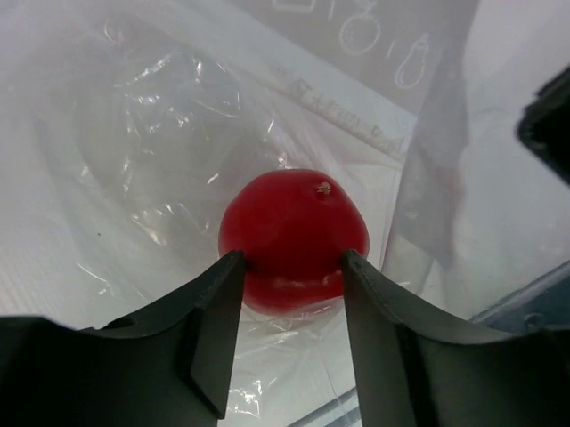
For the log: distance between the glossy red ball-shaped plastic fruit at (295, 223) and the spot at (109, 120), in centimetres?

~12.3 centimetres

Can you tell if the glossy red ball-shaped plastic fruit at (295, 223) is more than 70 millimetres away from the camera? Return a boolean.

true

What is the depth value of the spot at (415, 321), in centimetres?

~7.5 centimetres

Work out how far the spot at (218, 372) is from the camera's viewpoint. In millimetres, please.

~102 millimetres

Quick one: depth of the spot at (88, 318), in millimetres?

~196 millimetres

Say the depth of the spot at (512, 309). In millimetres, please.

~274 millimetres

